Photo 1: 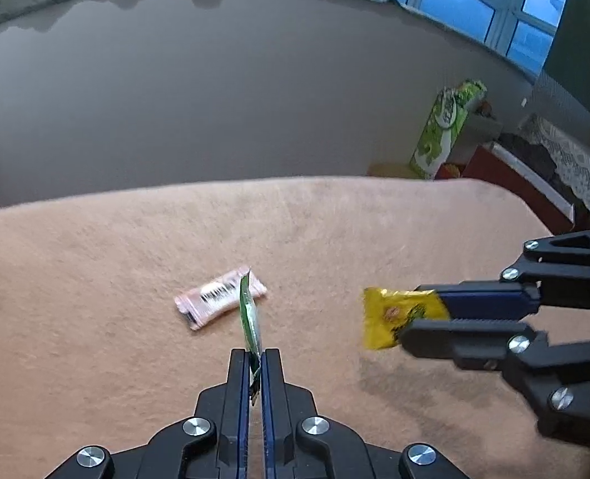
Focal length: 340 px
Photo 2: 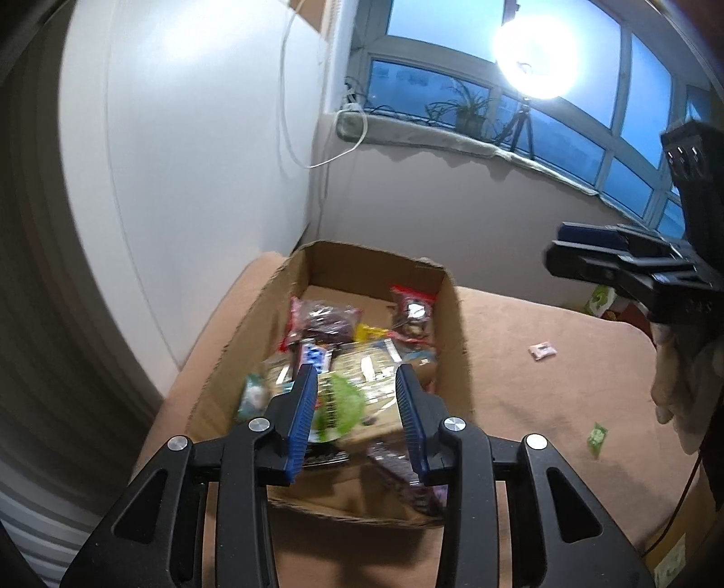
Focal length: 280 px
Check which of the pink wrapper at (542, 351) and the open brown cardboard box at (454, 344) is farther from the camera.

the pink wrapper

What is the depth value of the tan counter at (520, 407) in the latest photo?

approx. 23.9 cm

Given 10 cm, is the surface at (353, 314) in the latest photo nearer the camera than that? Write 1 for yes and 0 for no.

0

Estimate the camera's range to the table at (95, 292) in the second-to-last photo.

approx. 16.5 cm

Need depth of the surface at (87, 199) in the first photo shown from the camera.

approx. 21.6 cm

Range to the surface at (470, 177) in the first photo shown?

approx. 77.3 cm

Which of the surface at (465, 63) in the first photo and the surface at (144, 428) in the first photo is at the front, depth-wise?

the surface at (144, 428) in the first photo

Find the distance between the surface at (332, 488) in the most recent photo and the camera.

approx. 16.6 cm

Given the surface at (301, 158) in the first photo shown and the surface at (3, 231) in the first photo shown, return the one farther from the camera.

the surface at (301, 158) in the first photo shown

